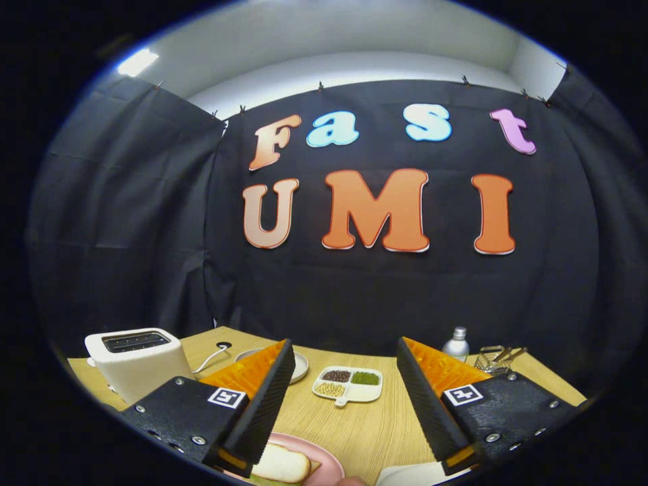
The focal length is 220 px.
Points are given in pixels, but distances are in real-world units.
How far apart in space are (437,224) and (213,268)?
3.410 feet

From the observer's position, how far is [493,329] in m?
0.525

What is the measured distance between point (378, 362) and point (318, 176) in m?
0.802

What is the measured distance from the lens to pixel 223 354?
536 mm

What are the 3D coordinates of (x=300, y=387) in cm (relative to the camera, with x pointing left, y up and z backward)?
(6.4, -38.0, -40.5)

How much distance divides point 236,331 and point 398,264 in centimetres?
66.4

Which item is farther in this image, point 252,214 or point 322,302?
point 252,214

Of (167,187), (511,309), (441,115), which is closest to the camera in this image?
(511,309)

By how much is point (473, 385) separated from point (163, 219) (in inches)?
47.76

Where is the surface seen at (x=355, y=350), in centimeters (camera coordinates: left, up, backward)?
(-10.5, -44.5, -70.7)

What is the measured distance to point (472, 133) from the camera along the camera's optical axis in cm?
64.0

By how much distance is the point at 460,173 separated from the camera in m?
0.645

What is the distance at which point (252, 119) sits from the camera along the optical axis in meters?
1.188

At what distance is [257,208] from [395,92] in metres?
0.956

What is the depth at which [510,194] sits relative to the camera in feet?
1.841

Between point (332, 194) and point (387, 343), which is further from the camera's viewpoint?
point (332, 194)

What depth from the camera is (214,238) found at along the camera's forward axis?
1.072m

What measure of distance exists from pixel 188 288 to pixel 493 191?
1.390 metres

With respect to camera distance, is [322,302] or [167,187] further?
[167,187]

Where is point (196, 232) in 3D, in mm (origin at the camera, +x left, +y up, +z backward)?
(680, 69, -1042)

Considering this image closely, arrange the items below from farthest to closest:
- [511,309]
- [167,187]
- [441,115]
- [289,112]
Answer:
[289,112], [167,187], [441,115], [511,309]

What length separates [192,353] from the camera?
498 mm

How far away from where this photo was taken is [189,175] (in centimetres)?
103.4
